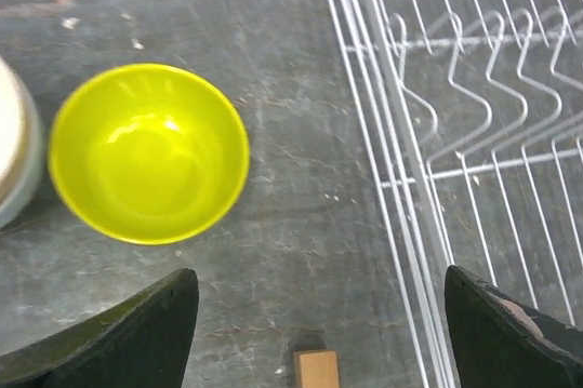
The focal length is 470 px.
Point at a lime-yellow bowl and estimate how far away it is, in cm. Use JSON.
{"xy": [147, 155], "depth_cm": 31.7}
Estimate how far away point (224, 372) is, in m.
0.312
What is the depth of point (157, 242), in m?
0.268
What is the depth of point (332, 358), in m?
0.308
